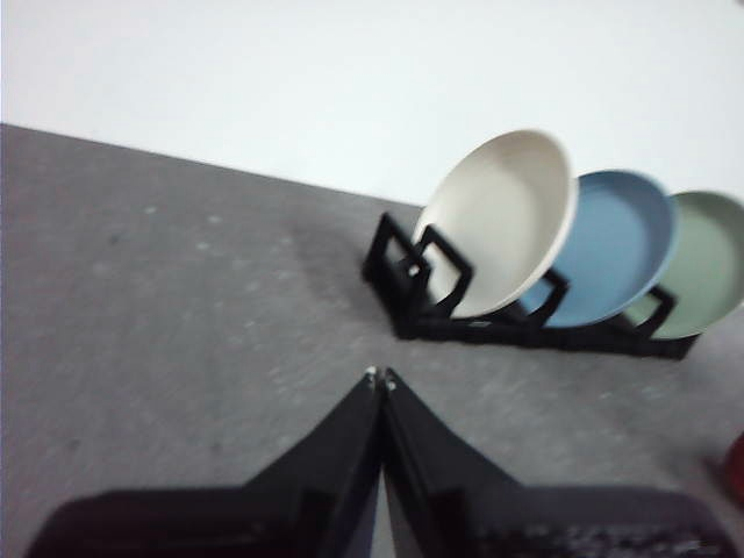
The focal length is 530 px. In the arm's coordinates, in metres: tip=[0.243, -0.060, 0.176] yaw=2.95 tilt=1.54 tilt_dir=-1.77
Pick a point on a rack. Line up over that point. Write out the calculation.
Rack: pixel (399, 281)
Spot straight below the gripper: below the image
Error right in the image ≈ 0.051 m
Error up in the image ≈ 0.353 m
Image right, in the arm's axes = (cos(yaw), sin(yaw)) = (cos(2.95), sin(2.95)) = (-0.982, 0.190)
Image up, in the arm's axes = (-sin(yaw), cos(yaw)) = (-0.190, -0.982)
Move = error right × image right + error up × image up = 0.051 × (-0.982, 0.190) + 0.353 × (-0.190, -0.982) = (-0.117, -0.337) m
Target = tip + move = (0.243, -0.060) + (-0.117, -0.337) = (0.126, -0.397) m
Length of the move = √((-0.117)² + (-0.337)²) = 0.357 m
Lined up before moving (within 0.02 m)? 0.357 ≥ 0.02, so no
